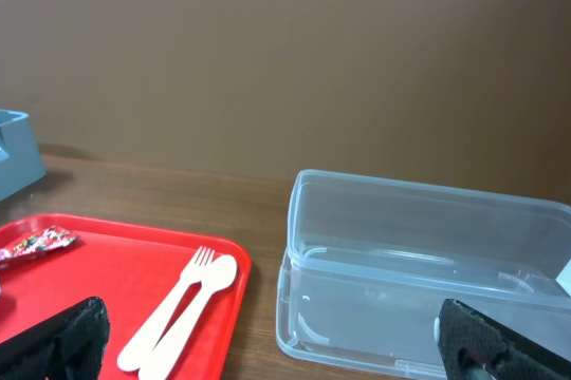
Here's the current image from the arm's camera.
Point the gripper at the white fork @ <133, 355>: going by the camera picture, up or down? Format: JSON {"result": "down"}
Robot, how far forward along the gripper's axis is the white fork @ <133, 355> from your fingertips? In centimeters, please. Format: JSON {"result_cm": 11.6}
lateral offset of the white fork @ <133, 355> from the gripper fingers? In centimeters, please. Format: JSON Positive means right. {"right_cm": -11.0}
